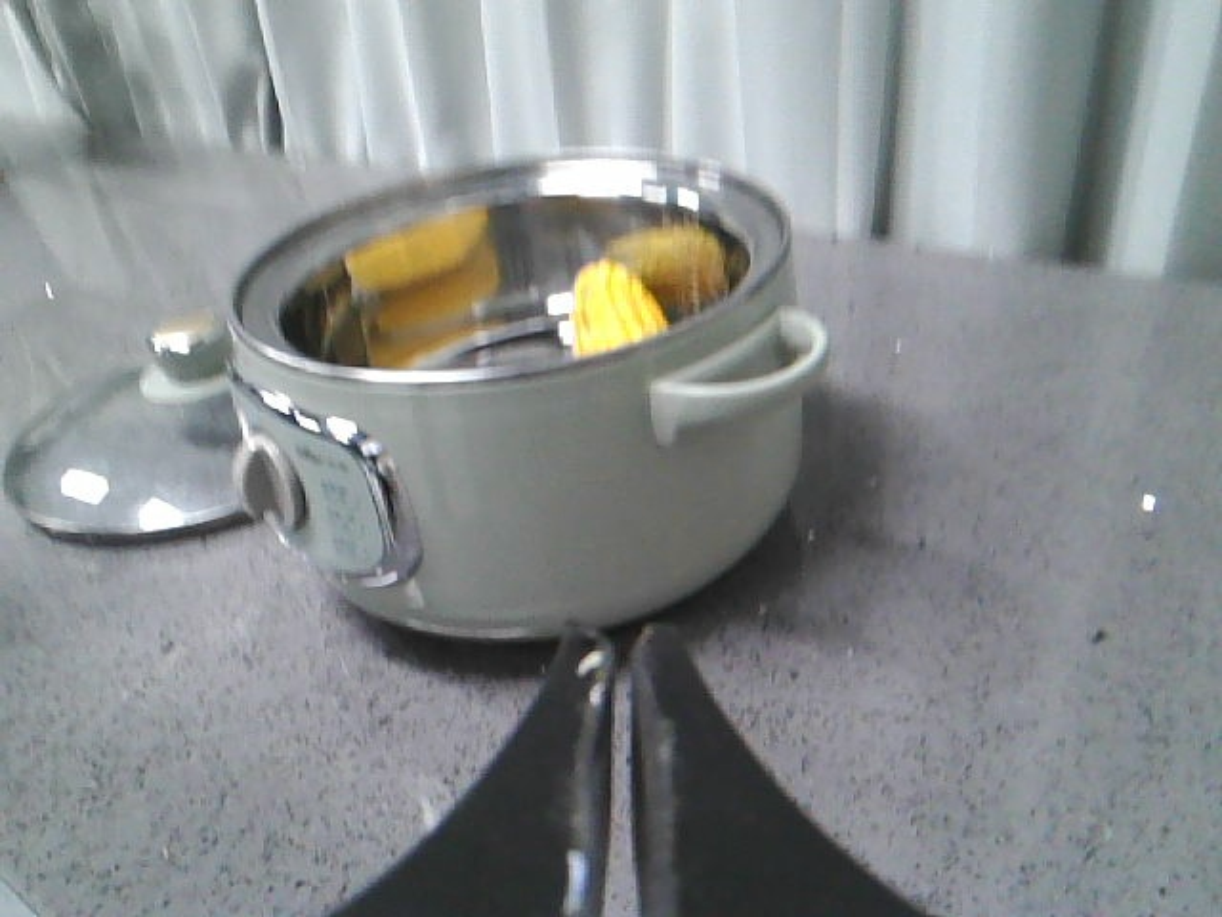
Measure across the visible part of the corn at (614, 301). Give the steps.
Physical size ≈ 4.1 cm
Edges: (572, 316), (649, 290)
Apparent size = √((649 - 572)² + (316 - 290)²) = 81 px
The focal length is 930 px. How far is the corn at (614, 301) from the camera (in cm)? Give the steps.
Depth = focal length · physical size / apparent size = 930 · 4.1 / 81 = 47.1 cm
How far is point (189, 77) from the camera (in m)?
1.11
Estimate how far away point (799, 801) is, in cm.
31.5
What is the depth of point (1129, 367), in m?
0.53
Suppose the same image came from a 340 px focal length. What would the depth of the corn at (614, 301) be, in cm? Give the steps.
Depth = focal length · physical size / apparent size = 340 · 4.1 / 81 = 17.2 cm
